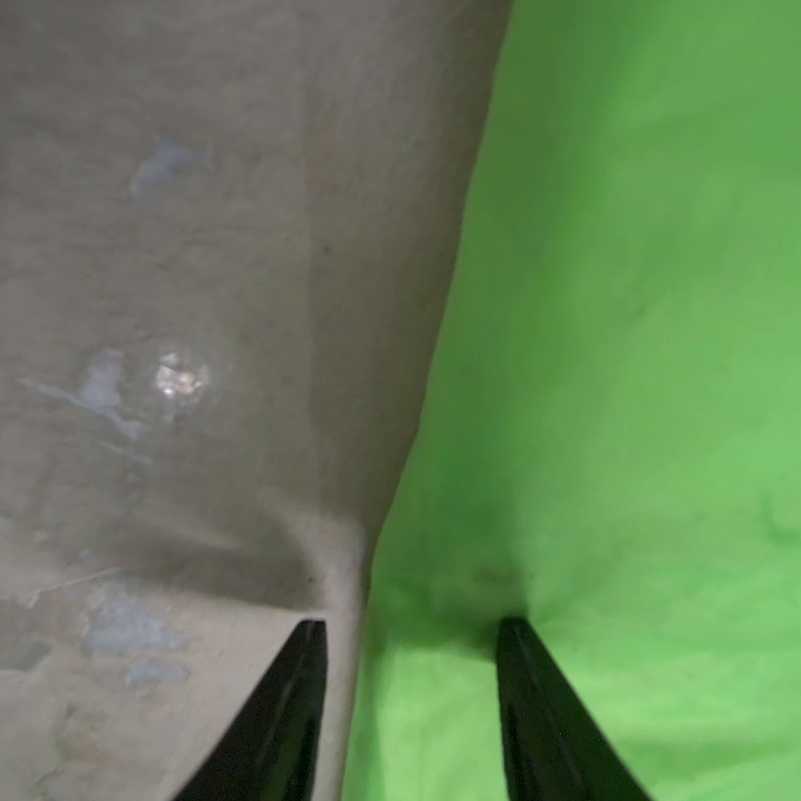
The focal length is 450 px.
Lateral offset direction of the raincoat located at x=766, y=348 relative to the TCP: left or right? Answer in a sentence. The answer is right.
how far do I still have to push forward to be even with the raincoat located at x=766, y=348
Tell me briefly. 1.0 centimetres ahead.
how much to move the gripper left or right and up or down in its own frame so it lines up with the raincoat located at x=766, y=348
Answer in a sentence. The gripper should go 5.9 centimetres right and 5.9 centimetres up.
